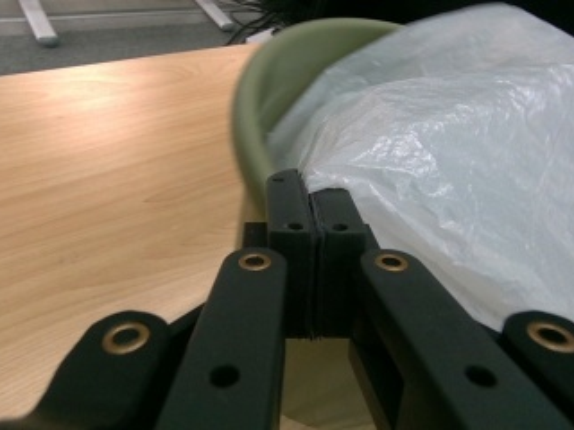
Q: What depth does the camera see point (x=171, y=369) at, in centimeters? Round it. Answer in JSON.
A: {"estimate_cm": 6}
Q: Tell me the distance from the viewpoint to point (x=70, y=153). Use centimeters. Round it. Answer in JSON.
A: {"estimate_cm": 36}
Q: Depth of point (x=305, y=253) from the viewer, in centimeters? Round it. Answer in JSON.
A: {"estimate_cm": 8}
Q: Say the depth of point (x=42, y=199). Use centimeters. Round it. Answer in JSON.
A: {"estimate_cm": 32}
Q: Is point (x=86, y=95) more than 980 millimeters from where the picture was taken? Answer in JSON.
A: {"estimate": false}
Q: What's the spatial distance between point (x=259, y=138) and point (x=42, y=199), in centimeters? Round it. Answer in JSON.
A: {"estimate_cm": 27}
